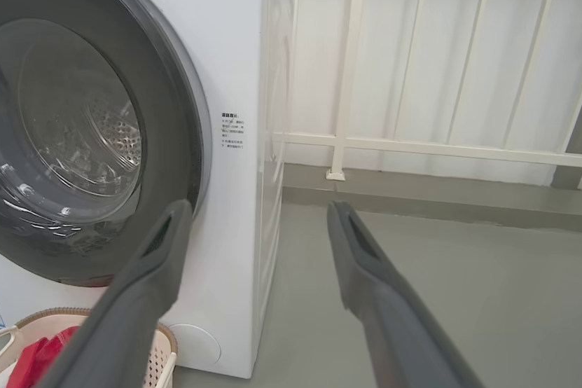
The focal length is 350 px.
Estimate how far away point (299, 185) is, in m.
1.214
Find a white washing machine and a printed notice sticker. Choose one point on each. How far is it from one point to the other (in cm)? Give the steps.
White washing machine: at (85, 19), depth ≈ 39.9 cm
Printed notice sticker: at (231, 122), depth ≈ 43.4 cm
Offset in the image plane ≈ 20.6 cm
Depth offset = 43.4 − 39.9 = 3.5 cm
Distance = √(offset in the image plane² + depth offset²) = √(20.6² + 3.5²) = 20.9 cm
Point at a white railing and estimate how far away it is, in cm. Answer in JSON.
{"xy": [487, 153], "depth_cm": 115.4}
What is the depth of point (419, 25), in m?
1.089
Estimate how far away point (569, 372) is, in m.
0.588
